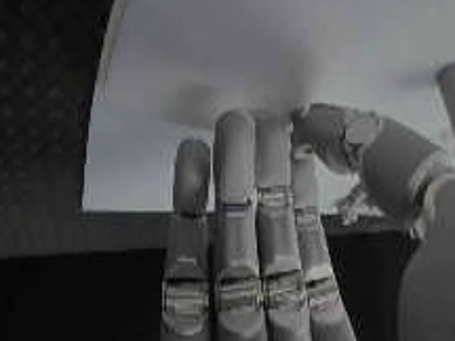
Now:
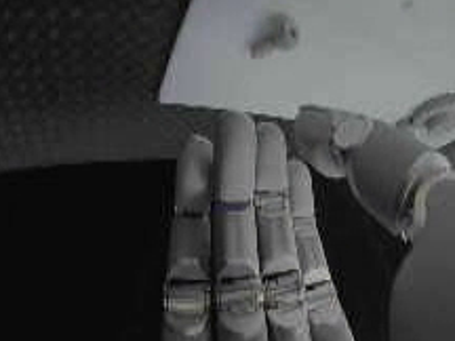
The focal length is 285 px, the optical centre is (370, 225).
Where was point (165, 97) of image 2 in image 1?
[89, 204]
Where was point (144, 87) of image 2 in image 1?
[69, 194]
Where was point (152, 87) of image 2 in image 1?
[77, 194]
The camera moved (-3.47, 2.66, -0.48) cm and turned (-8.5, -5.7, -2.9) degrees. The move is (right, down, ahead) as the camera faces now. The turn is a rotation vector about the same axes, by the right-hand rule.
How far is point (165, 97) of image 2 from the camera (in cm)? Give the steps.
Same point in image 1: (89, 204)
Lens distortion: too large to triangulate
Depth ≈ 15.1 cm
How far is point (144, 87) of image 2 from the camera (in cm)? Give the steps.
Same point in image 1: (69, 194)
Lens distortion: too large to triangulate
Depth ≈ 13.9 cm
